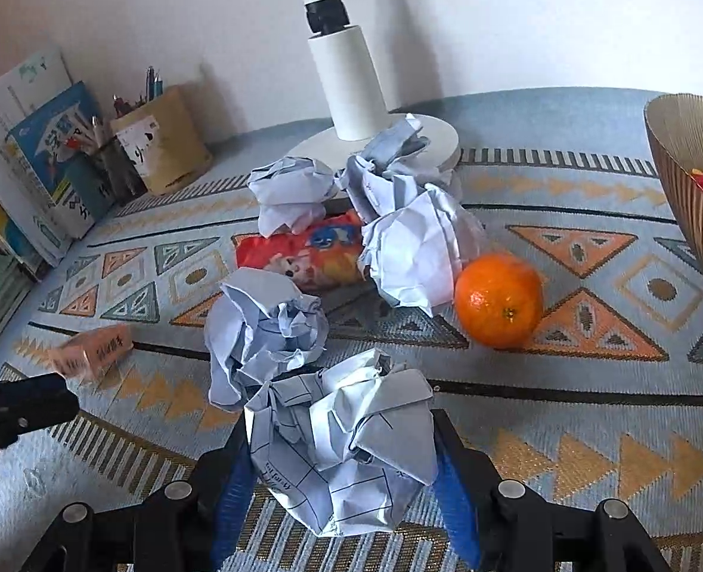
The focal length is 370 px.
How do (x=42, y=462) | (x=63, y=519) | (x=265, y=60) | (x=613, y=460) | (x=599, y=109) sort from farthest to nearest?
(x=265, y=60) → (x=599, y=109) → (x=42, y=462) → (x=613, y=460) → (x=63, y=519)

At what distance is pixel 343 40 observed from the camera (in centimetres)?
24.5

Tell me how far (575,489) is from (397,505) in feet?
0.224

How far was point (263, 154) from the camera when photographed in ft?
1.264

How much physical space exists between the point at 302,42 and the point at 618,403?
1.292ft

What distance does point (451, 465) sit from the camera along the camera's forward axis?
0.082 metres

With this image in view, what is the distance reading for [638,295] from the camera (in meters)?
0.146

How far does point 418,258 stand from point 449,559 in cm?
11.5

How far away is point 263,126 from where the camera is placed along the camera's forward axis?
409 mm

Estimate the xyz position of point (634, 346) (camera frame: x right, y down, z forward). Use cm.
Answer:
(12.9, 2.3, 12.9)

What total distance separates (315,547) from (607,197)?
0.262 metres

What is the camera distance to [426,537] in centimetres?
10.4

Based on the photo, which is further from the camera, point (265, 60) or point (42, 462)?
point (265, 60)

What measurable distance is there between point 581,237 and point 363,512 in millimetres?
184

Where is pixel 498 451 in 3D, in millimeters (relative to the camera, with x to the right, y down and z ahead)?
(56, 60, 119)

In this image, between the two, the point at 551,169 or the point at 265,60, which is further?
the point at 265,60

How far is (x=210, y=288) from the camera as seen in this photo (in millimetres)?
238

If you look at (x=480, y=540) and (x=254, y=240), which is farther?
(x=254, y=240)

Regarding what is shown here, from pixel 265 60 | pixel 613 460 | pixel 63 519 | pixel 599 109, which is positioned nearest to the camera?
pixel 63 519

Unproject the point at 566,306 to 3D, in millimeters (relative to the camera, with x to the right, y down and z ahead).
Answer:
(103, 7, 155)

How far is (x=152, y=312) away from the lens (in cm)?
24.0

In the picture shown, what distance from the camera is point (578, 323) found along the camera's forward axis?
147 mm

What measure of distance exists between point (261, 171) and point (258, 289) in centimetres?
10.9
